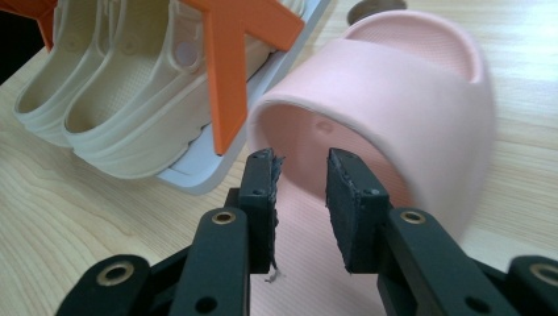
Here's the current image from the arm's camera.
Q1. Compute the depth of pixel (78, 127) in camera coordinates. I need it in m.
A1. 0.206 metres from the camera.

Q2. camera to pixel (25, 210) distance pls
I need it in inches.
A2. I'd say 10.6 inches.

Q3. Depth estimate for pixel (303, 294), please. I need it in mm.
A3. Depth: 149 millimetres.

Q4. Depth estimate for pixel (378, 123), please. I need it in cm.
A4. Looks like 10.3 centimetres.

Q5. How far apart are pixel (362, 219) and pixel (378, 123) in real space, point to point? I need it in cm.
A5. About 4.3 centimetres apart.

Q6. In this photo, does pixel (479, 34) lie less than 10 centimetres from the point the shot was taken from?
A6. no

